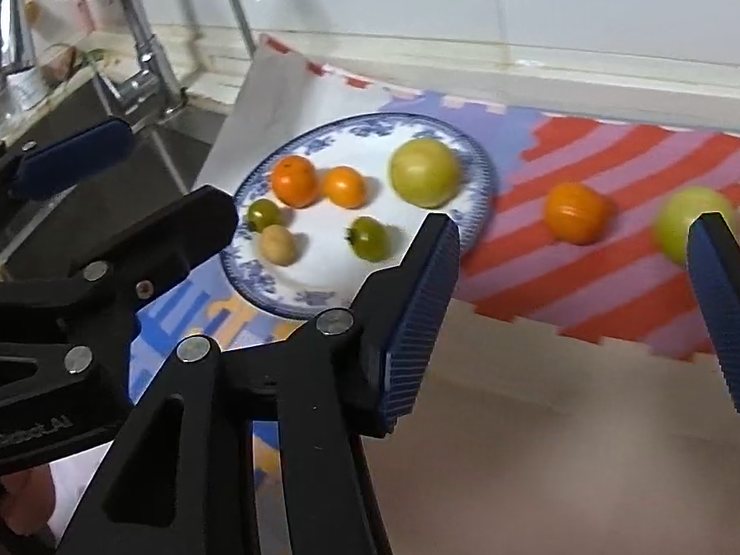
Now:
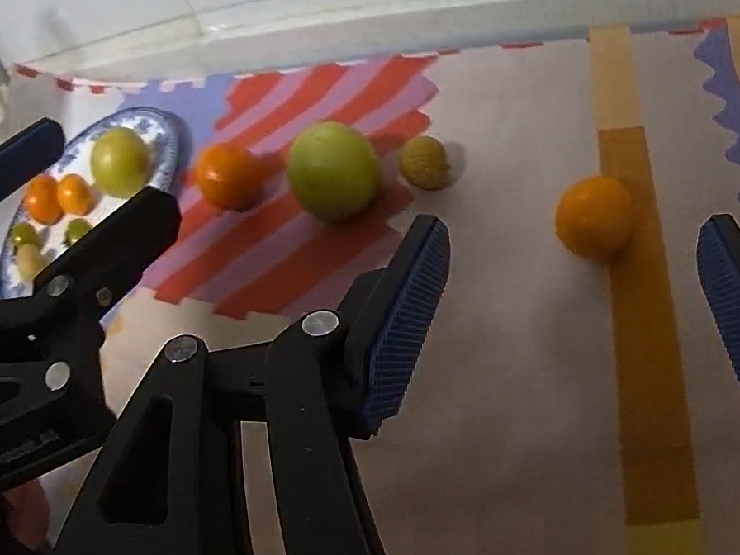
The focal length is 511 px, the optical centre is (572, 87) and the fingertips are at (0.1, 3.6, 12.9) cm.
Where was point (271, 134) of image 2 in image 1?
[592, 176]
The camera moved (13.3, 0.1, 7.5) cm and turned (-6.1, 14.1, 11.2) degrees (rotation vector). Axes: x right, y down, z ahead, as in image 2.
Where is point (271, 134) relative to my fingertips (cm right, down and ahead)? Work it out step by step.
In image 1: (592, 176)
Lens distortion: too large to triangulate
Estimated depth ≈ 29.5 cm
Right of the camera ≈ -20.0 cm
Down from the camera ≈ 3.1 cm
From the fingertips = (right, down, depth) − fingertips = (-20.0, 3.1, 29.5) − (0.1, 3.6, 12.9) = (-20.1, -0.5, 16.6) cm
Between the fingers? no
